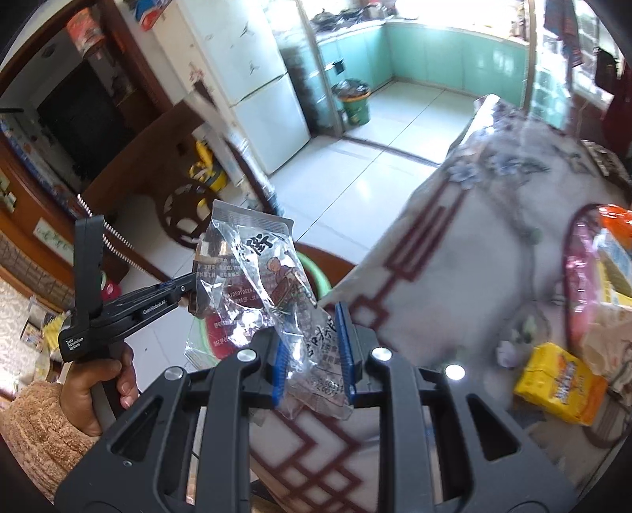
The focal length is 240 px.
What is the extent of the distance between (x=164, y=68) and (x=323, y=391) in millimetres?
2026

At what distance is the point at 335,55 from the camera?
5.091 feet

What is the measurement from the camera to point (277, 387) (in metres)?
0.07

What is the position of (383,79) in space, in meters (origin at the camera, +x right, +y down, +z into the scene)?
(0.744, -1.823, 2.114)

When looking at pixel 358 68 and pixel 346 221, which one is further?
pixel 358 68

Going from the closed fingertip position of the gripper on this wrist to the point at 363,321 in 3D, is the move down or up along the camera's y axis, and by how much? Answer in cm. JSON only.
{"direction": "down", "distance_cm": 4.4}

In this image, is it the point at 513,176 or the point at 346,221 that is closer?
the point at 513,176

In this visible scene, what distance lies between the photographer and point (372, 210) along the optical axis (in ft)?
4.22

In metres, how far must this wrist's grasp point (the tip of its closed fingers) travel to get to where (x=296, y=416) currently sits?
0.16

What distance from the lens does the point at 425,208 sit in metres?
0.31

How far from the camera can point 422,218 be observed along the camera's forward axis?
0.30 m

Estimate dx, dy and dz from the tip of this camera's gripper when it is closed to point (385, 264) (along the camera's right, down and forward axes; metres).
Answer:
(0.083, -0.016, 0.153)

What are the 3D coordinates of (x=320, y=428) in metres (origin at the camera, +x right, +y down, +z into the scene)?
(0.006, 0.185, 0.197)

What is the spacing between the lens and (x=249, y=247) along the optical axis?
13.3 centimetres

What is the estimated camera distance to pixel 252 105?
1.31 meters

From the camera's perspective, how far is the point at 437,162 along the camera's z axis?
4.423ft

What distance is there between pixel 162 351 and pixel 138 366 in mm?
287

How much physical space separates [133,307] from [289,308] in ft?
0.42

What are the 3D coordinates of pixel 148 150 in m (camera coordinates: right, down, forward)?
(-0.370, -0.214, 0.415)

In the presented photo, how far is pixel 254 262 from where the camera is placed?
12.9 cm

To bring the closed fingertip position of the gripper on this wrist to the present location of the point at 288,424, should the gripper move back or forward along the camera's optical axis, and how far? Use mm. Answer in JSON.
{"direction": "forward", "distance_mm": 75}

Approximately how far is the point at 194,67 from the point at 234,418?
1.69 m

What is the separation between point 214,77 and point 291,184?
88.0 cm

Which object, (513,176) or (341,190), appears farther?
(341,190)

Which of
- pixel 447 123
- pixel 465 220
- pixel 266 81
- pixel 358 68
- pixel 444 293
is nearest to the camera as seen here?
pixel 444 293

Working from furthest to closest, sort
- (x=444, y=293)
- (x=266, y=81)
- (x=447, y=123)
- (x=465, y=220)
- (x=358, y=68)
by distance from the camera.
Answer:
(x=358, y=68) → (x=447, y=123) → (x=266, y=81) → (x=465, y=220) → (x=444, y=293)

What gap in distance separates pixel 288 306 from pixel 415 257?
0.21 meters
